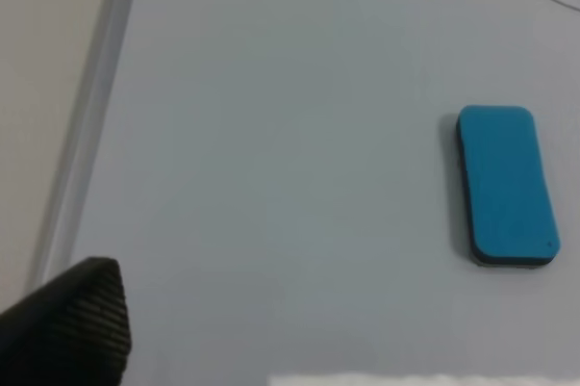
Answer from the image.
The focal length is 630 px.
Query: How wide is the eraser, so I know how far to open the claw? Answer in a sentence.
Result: From the image, the width of the eraser is estimated at 2.1 inches.
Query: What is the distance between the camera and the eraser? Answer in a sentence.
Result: The depth of the eraser is 15.7 inches.
